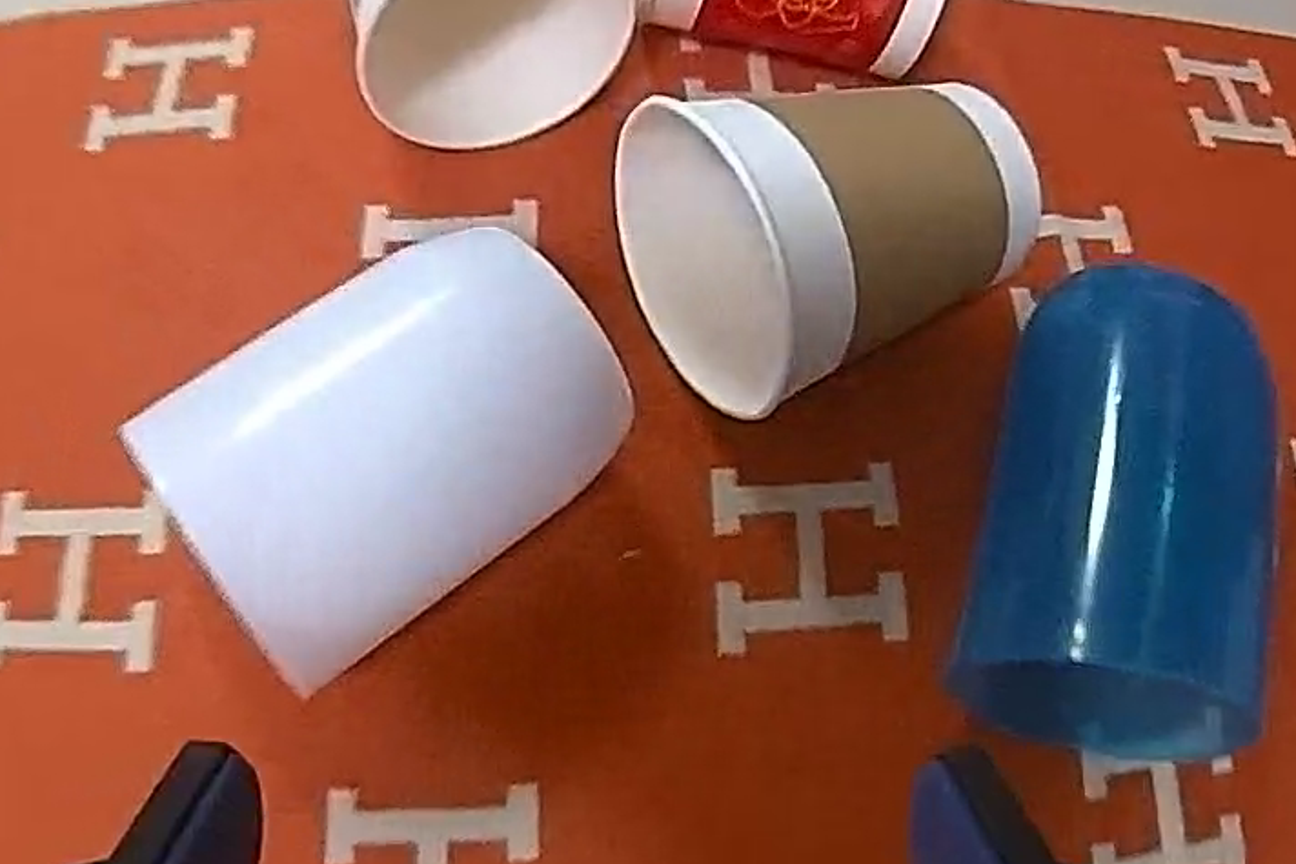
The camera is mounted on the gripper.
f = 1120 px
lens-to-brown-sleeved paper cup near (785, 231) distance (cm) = 22
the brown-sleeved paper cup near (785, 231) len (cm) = 10
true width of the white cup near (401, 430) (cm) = 6
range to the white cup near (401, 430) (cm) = 21
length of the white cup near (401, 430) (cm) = 9
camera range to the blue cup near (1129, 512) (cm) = 21
